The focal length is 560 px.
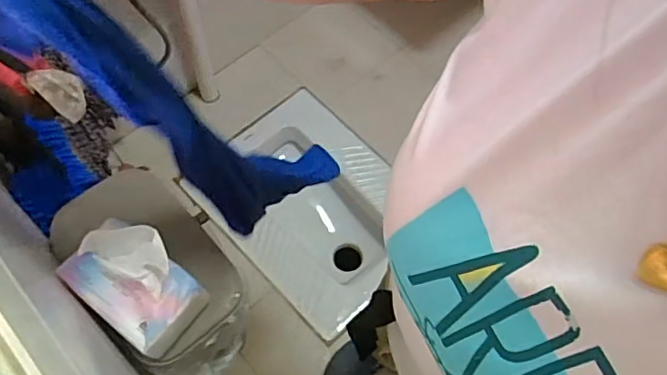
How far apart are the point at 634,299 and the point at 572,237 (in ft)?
0.101

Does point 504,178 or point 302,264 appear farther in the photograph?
point 302,264

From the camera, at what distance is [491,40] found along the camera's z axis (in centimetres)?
25.1

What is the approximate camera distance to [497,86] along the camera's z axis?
24.2cm

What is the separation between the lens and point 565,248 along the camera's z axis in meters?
0.220

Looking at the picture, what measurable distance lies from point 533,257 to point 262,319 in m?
1.096

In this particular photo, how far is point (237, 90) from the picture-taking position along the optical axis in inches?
62.65

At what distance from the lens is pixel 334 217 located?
5.077 feet

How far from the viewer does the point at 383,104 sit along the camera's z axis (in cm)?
166.7

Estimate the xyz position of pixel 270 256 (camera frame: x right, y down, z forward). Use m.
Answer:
(-0.156, 0.169, 1.378)

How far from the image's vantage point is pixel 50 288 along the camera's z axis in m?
0.607

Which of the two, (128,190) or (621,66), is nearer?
(621,66)

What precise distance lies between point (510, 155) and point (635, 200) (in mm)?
49

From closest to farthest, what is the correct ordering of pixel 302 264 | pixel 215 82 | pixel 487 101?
pixel 487 101, pixel 302 264, pixel 215 82

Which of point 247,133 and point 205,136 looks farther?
point 247,133

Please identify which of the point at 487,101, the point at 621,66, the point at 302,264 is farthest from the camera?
the point at 302,264

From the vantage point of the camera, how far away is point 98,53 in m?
0.402

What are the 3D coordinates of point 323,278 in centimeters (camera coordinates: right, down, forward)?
(-2.4, 22.6, 138.1)

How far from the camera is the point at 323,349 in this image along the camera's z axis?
4.201ft

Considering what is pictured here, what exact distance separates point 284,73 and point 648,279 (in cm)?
148.2

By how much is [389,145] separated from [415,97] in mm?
159

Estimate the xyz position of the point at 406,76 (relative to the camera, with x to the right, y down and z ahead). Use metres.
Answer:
(0.216, -0.326, 1.648)

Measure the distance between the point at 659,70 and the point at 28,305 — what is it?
444 millimetres
